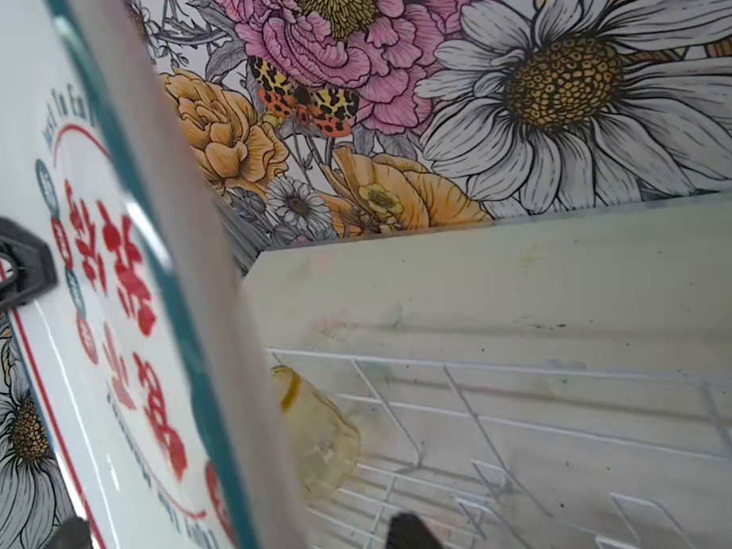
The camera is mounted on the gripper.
(1) The surface at (486,198) is how far from the camera? Reply in plain English.
Solution: Maybe 672 millimetres.
(2) How far is the surface at (486,178) away from the surface at (342,70)? Reply in plain English.
Solution: About 197 millimetres, straight-line.
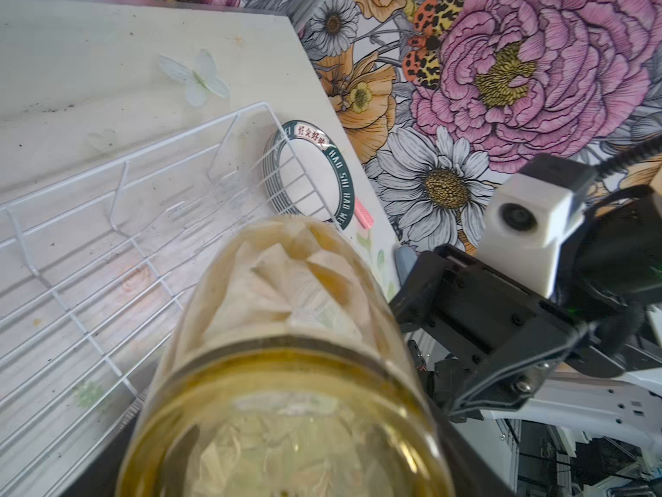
(3) The surface at (207,102) is how far from the camera? Reply in plain English.
Solution: Maybe 428 millimetres.
(4) How far is the surface at (568,165) away from the surface at (339,222)? Reply in plain English.
Solution: About 374 millimetres, straight-line.
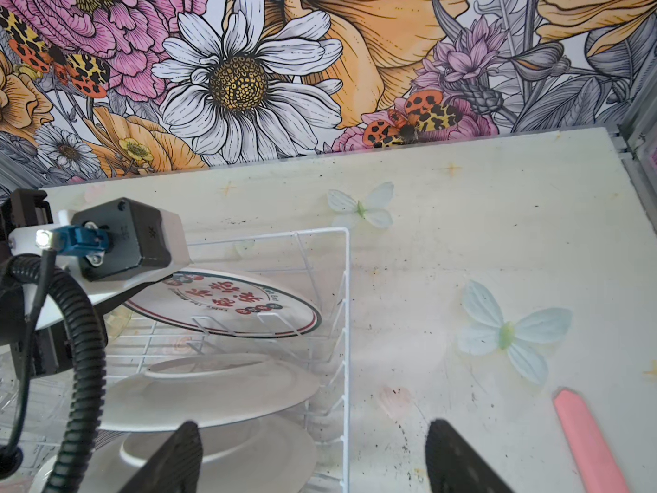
(5) The surface at (11,218) is how far from the camera? Reply in plain English.
Solution: Maybe 175 millimetres.
(6) How far is the surface at (647,126) away from the surface at (571,386)? Reply in plain English.
Solution: About 372 millimetres, straight-line.
